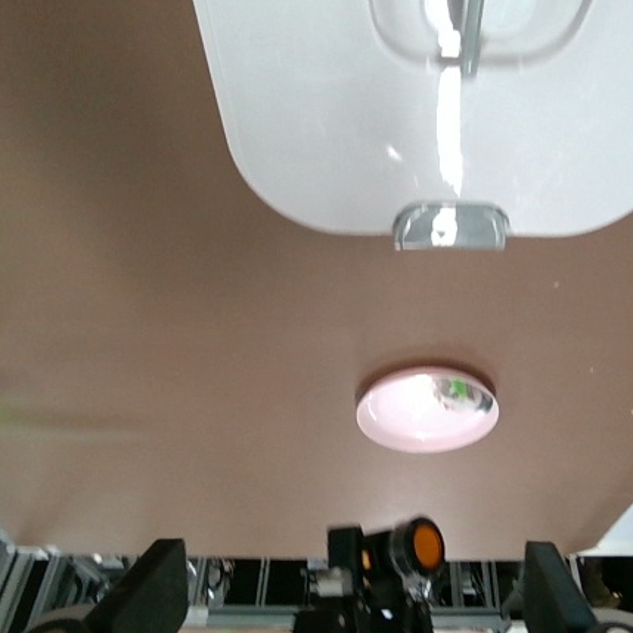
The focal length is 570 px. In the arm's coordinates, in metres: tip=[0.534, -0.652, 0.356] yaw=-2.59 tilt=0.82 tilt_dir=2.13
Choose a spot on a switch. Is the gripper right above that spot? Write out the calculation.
Switch: pixel (450, 227)
Spot straight below the gripper: (363, 163)
Gap right in the picture ~ 0.046 m
Gap up in the picture ~ -0.040 m
Picture right, in the arm's axes = (cos(yaw), sin(yaw)) = (cos(-2.59), sin(-2.59)) = (-0.852, -0.524)
Picture up, in the arm's axes = (-sin(yaw), cos(yaw)) = (0.524, -0.852)
Move = gap right * picture right + gap up * picture up = 0.046 * (-0.852, -0.524) + (-0.040) * (0.524, -0.852) = (-0.060, 0.010) m
Target = tip + move = (0.534, -0.652) + (-0.060, 0.010) = (0.474, -0.642) m
Distance to move = sqrt((-0.060)**2 + 0.010**2) = 0.061 m
Lined up (within 0.02 m)? 0.061 >= 0.02, so no
